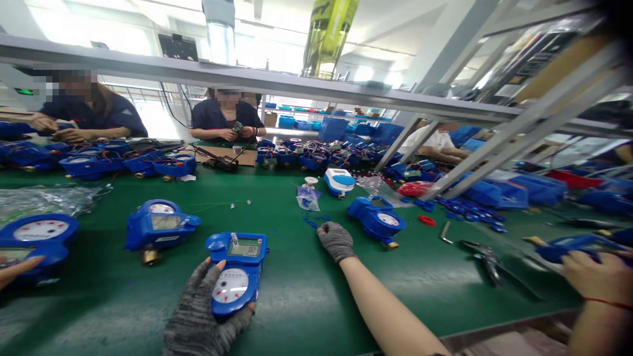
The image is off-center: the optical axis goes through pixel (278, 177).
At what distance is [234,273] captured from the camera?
0.266 metres

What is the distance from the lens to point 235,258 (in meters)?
0.273

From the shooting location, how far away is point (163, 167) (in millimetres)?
600

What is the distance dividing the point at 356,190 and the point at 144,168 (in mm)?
905

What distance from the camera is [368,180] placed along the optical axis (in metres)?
0.833

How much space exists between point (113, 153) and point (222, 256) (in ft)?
2.456

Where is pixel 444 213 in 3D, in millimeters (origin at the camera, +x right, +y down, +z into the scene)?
(727, 209, 673)

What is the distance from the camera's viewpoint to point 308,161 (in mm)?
811

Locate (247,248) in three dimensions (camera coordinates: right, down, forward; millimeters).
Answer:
(-63, 183, 297)

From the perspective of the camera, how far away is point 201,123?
3.554ft

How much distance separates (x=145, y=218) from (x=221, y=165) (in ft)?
1.838

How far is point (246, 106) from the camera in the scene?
106.5 centimetres

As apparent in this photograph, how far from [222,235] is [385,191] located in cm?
78.8

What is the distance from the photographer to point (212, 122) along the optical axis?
110.0cm

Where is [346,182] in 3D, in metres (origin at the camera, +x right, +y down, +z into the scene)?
(0.269, 0.025, 0.611)

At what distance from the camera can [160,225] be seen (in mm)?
339
